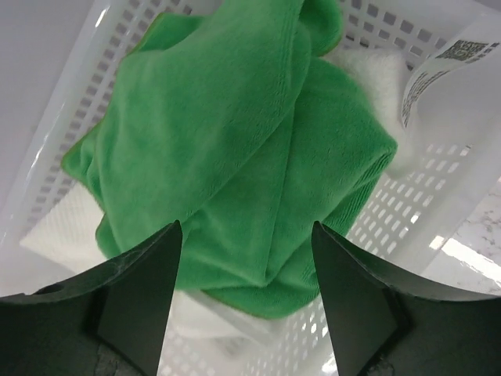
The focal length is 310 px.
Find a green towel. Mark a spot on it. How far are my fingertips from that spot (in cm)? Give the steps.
Where the fingertips would meet: pixel (245, 231), depth ≈ 14.9 cm
Green towel: pixel (232, 133), depth ≈ 16.8 cm
Forward = object depth - fingertip depth = 16.8 - 14.9 = 1.9 cm
Right of the fingertips ≈ -0.7 cm
Down from the fingertips ≈ -5.1 cm
Total distance = √(forward² + right² + down²) = √(1.9² + (-0.7)² + (-5.1)²) = 5.5 cm
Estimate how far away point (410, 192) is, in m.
0.185
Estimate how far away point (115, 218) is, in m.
0.214
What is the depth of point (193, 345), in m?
0.315
